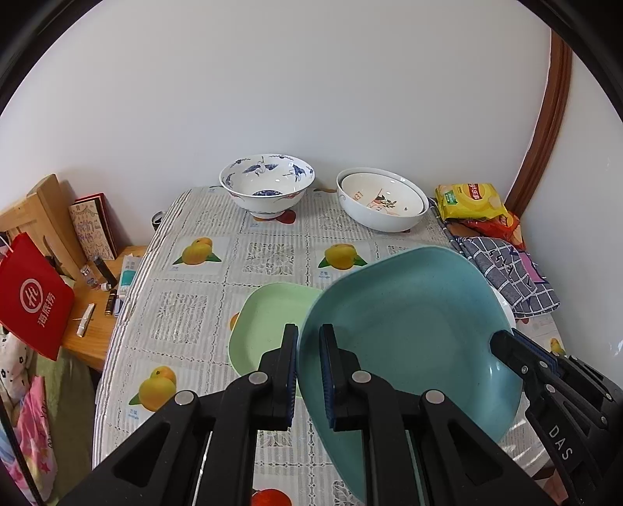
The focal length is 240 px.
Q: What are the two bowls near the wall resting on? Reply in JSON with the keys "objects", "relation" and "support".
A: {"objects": "two bowls", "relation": "on", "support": "table covered with a printed tablecloth"}
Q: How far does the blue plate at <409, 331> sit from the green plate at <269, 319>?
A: ~20.5 cm
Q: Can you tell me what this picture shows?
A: A black gripper reaches over a table with a fruit-and-newsprint cloth, holding a teal plate near a pale green one, with two patterned bowls and some packets by the wall and a wooden nightstand and bed to the left.
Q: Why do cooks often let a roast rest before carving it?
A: So it keeps more of its juices.
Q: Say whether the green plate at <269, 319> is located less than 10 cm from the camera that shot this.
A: nope
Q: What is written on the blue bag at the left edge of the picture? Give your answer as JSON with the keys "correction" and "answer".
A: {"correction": "The bag at the left edge is red, not blue.", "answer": "It has a white round logo with white Chinese characters."}
